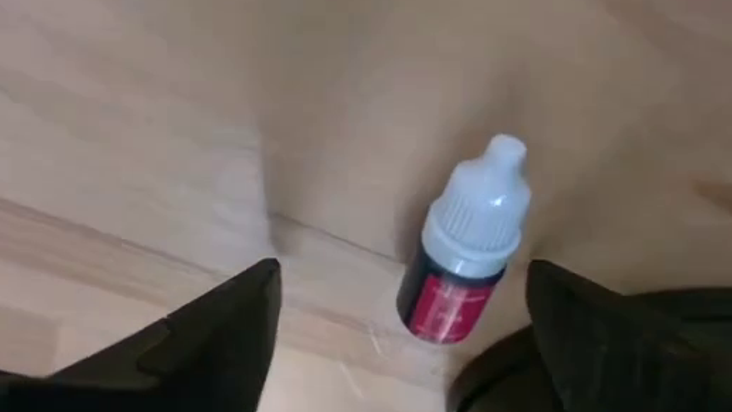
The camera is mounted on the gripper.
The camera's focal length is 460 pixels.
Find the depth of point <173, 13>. Roughly 0.068 metres.
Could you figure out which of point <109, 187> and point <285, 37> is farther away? Point <109, 187>.
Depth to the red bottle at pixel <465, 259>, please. Roughly 0.080 metres.
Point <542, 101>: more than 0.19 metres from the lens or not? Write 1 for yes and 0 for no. 0
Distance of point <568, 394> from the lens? Roughly 0.087 metres.
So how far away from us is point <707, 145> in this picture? Roughly 0.080 metres.
